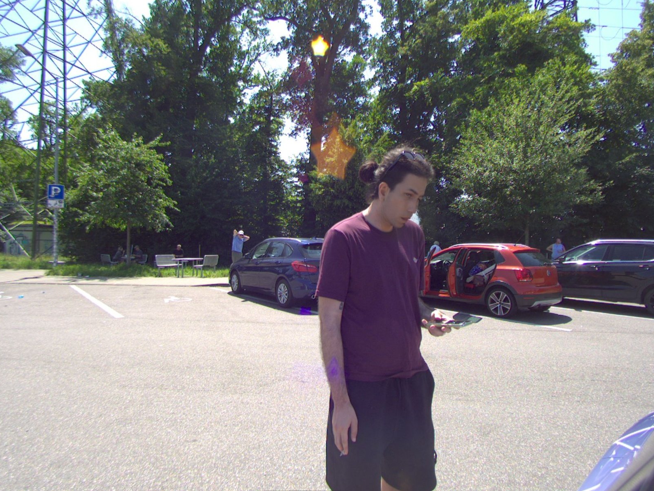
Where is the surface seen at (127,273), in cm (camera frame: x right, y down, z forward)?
(-808, 107, 1593)

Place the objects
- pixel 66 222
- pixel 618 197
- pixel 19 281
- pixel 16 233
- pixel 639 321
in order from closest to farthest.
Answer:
1. pixel 639 321
2. pixel 19 281
3. pixel 618 197
4. pixel 66 222
5. pixel 16 233

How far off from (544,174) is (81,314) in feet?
53.8

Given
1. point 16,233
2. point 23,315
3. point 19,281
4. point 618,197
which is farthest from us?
point 16,233

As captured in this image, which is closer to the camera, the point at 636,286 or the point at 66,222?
the point at 636,286

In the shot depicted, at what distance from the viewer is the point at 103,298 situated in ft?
33.0

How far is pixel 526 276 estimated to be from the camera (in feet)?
27.3

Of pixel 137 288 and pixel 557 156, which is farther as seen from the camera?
pixel 557 156

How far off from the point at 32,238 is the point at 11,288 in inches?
910

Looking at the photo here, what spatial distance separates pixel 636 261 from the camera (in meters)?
9.26

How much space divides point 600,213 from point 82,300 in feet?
71.9

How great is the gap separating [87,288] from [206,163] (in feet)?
51.9

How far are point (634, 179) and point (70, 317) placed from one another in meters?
24.2

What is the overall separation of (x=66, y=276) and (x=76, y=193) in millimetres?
16148

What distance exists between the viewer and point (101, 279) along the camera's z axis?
1466 centimetres

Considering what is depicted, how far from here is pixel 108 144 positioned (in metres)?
17.2

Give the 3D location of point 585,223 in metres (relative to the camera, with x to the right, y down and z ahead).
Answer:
(12.65, -1.05, 20.84)

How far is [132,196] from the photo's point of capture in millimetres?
17404

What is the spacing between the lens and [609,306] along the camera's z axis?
32.7 feet

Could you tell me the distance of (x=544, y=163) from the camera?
16483mm

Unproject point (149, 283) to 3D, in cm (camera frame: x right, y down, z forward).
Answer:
(-603, 123, 1344)

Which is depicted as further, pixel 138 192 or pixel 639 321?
pixel 138 192

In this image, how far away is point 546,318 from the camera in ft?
27.3
